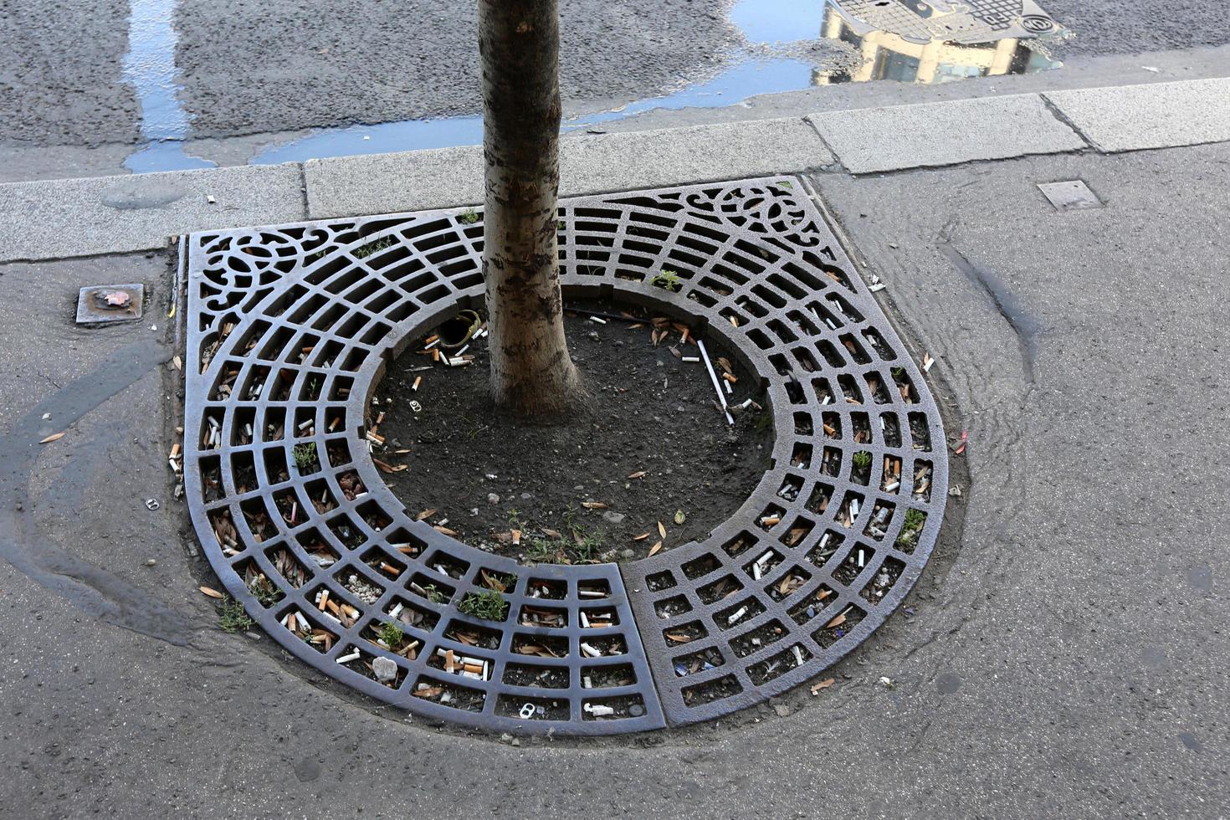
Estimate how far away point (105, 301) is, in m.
3.68
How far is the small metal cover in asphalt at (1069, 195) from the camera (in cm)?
445.7
